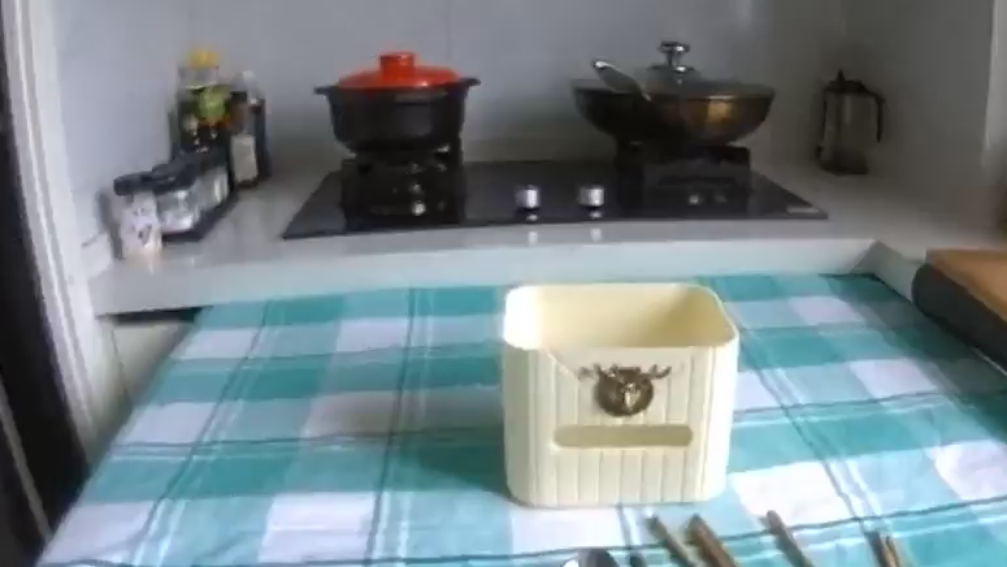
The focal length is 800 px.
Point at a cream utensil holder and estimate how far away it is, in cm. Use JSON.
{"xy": [616, 372], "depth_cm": 52.8}
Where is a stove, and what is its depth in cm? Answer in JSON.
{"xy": [429, 190], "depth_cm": 115.3}
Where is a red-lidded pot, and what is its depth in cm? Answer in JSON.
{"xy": [393, 108], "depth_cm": 108.9}
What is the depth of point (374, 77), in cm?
110.5
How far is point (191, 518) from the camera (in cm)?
55.7
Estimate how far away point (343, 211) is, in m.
1.117
